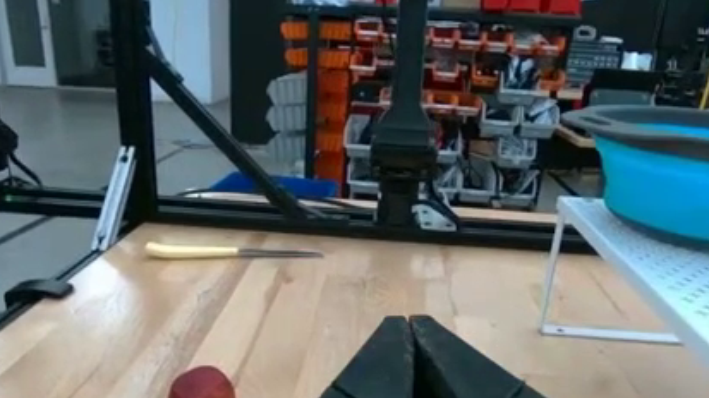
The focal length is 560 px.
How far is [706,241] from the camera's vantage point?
37.6cm

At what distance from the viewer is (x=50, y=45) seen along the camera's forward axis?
17.224 ft

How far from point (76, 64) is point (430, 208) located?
5.421 meters

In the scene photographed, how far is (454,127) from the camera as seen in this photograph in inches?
92.87

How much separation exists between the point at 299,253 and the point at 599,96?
1873 mm

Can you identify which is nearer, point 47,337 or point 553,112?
point 47,337

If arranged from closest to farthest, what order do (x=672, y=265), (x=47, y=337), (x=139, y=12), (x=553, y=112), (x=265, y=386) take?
(x=672, y=265), (x=265, y=386), (x=47, y=337), (x=139, y=12), (x=553, y=112)

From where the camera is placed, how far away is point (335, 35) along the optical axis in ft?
8.615

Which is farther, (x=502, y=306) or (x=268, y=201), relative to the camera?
(x=268, y=201)

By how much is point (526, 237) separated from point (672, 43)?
445.4cm

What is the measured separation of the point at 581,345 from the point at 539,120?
186.3 cm

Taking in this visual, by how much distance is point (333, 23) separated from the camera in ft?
8.588

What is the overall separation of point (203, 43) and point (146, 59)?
15.567 feet

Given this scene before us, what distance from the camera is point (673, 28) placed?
436.8 cm

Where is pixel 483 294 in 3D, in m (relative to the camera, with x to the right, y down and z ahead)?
(0.143, 0.107, 0.611)

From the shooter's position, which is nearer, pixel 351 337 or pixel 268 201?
pixel 351 337

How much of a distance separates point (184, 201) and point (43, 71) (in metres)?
5.364

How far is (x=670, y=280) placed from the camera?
0.331m

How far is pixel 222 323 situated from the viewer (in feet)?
1.698

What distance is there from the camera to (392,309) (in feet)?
1.849

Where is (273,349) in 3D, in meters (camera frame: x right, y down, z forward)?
(-0.071, 0.133, 0.480)

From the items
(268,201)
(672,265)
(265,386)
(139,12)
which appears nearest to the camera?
(672,265)

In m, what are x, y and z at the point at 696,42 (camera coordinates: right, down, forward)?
(2.525, -1.155, 4.173)
